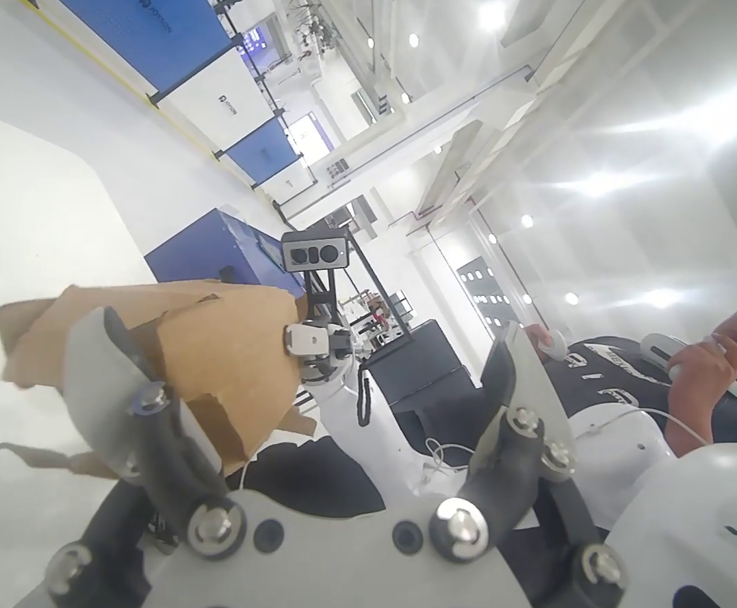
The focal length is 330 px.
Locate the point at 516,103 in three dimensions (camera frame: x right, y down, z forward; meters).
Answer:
(2.623, -3.562, 5.936)

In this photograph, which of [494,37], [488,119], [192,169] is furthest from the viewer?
[488,119]

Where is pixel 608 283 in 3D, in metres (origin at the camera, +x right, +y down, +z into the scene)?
(4.292, -0.358, 6.067)

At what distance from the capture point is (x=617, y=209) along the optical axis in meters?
5.56

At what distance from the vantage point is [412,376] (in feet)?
15.31

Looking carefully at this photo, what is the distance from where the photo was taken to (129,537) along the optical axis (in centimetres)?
7.0

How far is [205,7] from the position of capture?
2.77 meters

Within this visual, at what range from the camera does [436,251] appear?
8.32m

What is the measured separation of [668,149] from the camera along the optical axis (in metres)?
4.65

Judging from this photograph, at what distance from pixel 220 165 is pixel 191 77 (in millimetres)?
1330

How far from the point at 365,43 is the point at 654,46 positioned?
4345 millimetres

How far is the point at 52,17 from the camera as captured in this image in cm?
206.9

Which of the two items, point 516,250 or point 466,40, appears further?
point 516,250

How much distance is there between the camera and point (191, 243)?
0.71 meters

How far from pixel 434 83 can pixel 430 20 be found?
1069 millimetres

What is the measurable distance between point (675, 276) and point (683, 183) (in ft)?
4.48

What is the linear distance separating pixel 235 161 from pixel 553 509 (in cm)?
559.9

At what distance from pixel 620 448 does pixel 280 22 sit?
7068 millimetres

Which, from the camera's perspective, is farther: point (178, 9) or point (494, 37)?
point (494, 37)

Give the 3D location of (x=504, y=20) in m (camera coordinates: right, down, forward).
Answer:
(2.095, -4.341, 4.987)

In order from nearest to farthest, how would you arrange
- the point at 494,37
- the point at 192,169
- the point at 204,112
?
1. the point at 192,169
2. the point at 204,112
3. the point at 494,37

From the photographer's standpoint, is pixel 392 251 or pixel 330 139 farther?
pixel 392 251

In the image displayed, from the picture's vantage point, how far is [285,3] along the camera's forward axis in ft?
16.75
